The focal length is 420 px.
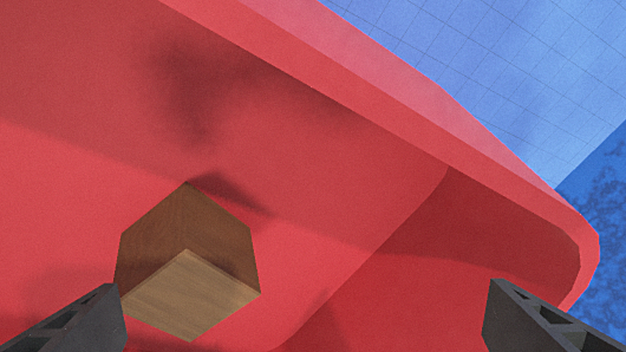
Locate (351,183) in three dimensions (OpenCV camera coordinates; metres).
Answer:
(0.018, 0.004, 0.201)

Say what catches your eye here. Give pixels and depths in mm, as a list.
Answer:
- block [186, 265]: 149 mm
- bin [169, 103]: 154 mm

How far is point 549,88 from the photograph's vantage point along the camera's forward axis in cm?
19.8

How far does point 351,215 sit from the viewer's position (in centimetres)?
21.4

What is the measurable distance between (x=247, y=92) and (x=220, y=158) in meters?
0.032

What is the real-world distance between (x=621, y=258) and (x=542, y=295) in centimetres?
41.8

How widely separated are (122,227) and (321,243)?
9.9 cm

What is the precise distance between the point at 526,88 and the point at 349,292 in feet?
0.454

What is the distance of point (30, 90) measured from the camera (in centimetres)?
13.9

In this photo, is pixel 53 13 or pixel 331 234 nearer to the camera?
pixel 53 13

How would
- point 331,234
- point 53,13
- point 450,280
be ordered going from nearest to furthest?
1. point 53,13
2. point 450,280
3. point 331,234

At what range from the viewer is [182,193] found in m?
0.171

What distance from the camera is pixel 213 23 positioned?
0.212 feet

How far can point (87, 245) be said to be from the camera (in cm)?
18.5

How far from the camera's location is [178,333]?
0.565ft

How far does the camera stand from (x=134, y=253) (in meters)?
0.166

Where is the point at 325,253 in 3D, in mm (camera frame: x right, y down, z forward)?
(6, 42, 227)

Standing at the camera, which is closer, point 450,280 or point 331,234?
point 450,280
